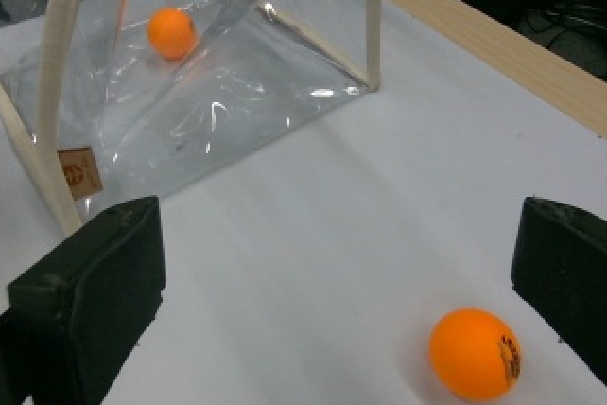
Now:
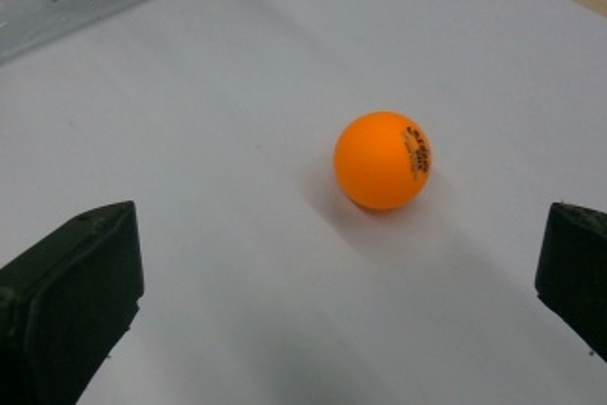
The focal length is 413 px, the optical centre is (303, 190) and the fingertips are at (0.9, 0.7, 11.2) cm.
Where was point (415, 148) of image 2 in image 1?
[509, 358]
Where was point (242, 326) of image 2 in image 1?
out of view
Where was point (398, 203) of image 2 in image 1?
[489, 398]
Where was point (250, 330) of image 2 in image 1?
out of view
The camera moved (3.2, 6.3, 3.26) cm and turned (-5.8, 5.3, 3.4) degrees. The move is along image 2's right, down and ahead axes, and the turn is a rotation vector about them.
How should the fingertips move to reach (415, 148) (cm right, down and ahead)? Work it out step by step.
Match in image 1: (509, 358)
Lens distortion: small
Without the rotation = (509, 358) rotated by (5.8, -5.3, -3.4) degrees = (465, 295)
Disparity in y = 295 − 148 = 147 px
Pixels from centre = 295 − 190 = 105 px
Depth = (focal length × move down − pixels from centre × move ahead) / disparity = (413 × 6.3 − 105 × 3.26) / 147 = (2601.9 − 342.3) / 147 = 2259.6 / 147 = 15.4 cm
Right of the camera = (x − centre x) × depth / focal length = (415 − 303) × 15.4 / 413 = 4.2 cm
Down from the camera = (y − centre y) × depth / focal length = (148 − 190) × 15.4 / 413 = -1.6 cm
From the fingertips = (right, down, depth) − fingertips = (4.2, -1.6, 15.4) − (0.9, 0.7, 11.2) = (3.3, -2.3, 4.2) cm
Between the fingers? no
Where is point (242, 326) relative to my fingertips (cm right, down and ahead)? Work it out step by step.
Match in image 1: out of view, so can't triangulate
Depth ≈ 15.1 cm
Right of the camera = (x − centre x) × depth / focal length = (242 − 303) × 15.1 / 413 = -2.2 cm
Down from the camera = (y − centre y) × depth / focal length = (326 − 190) × 15.1 / 413 = 5.0 cm
From the fingertips = (right, down, depth) − fingertips = (-2.2, 5.0, 15.1) − (0.9, 0.7, 11.2) = (-3.1, 4.3, 3.9) cm
Between the fingers? no
